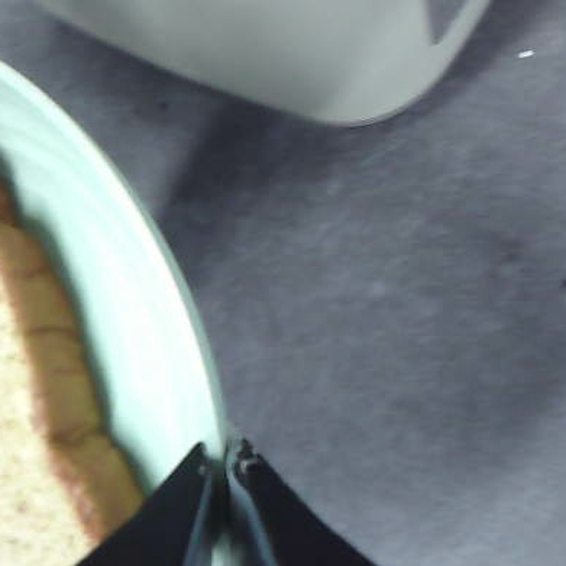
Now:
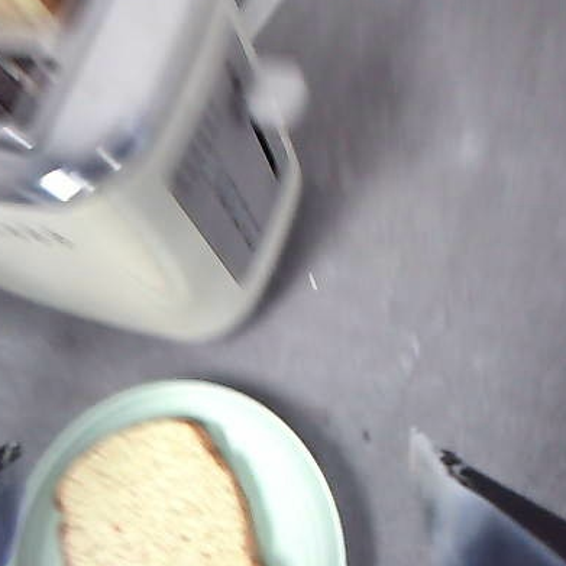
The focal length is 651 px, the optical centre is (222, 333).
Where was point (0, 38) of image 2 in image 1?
out of view
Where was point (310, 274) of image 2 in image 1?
[524, 46]
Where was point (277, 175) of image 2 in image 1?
out of view
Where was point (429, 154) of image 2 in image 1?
out of view
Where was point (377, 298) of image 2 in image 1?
out of view
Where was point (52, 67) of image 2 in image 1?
out of view
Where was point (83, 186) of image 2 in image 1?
out of view
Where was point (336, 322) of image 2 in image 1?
[552, 118]
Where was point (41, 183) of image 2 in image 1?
out of view
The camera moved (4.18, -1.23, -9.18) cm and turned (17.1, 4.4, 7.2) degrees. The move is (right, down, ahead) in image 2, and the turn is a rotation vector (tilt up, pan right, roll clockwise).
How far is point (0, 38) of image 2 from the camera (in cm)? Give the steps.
Same point in image 1: out of view, so can't triangulate
Depth by eye ≈ 30.8 cm
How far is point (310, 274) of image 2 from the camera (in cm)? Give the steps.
Same point in image 1: (524, 46)
Lens distortion: small
With the camera's turn undone = (524, 46) rotated by (-17.1, -4.4, -7.2) degrees = (421, 233)
Disparity in x = 421 - 310 = 111 px
Pixels from centre = 421 - 222 = 199 px
Depth = (focal length * move right - pixels from centre * move ahead) / disparity = (651 * 4.18 - 199 * (-9.18)) / 111 = (2721.18 - (-1826.82)) / 111 = 4548 / 111 = 41.0 cm
